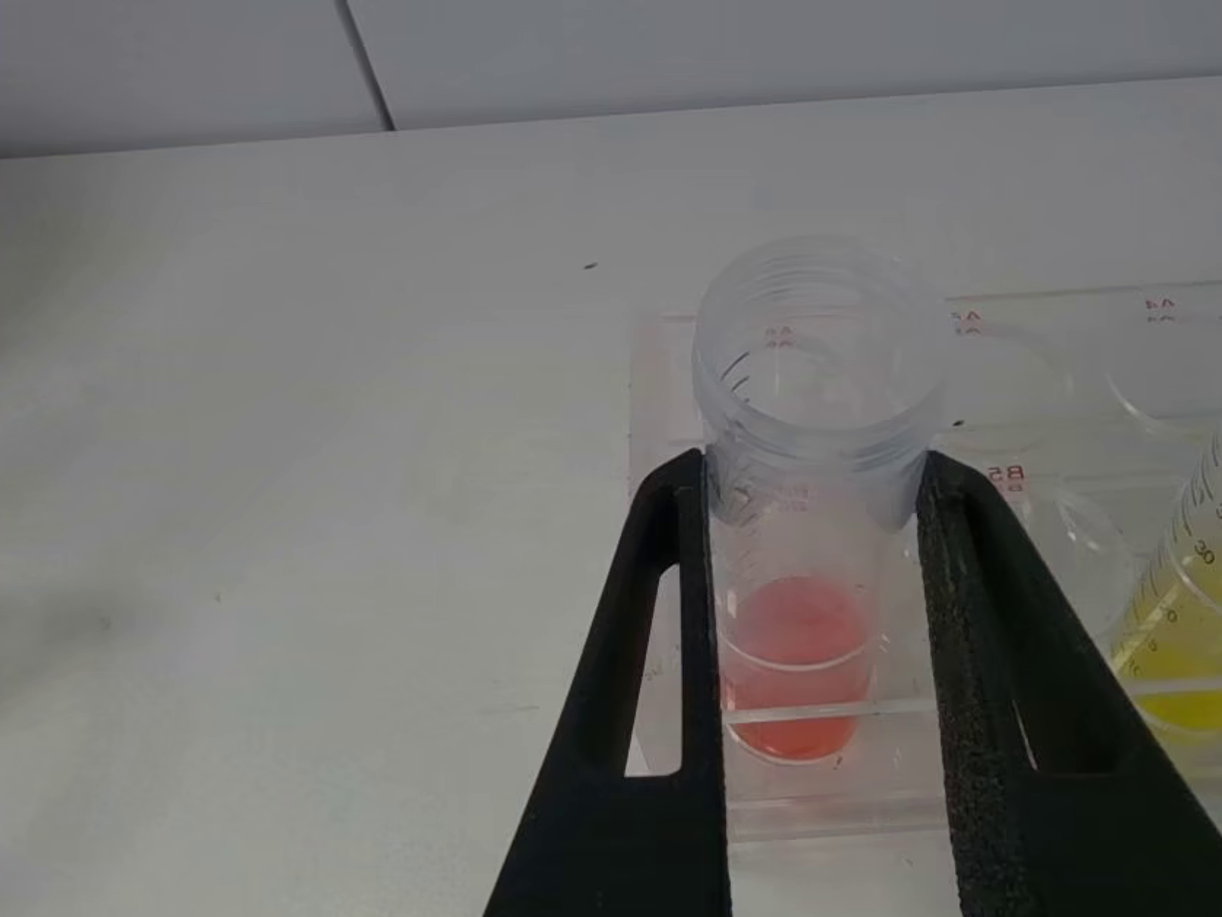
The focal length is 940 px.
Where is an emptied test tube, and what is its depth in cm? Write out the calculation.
Pixel: (798, 508)
Edge pixels: (708, 485), (910, 513)
Apparent span = √((910 - 708)² + (513 - 485)²) = 204 px
Physical span ≈ 2.7 cm
Distance = focal length · physical span / apparent span = 940 · 2.7 / 204 = 12.4 cm
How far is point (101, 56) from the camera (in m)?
0.314
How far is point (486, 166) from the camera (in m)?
0.327
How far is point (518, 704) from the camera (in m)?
0.219
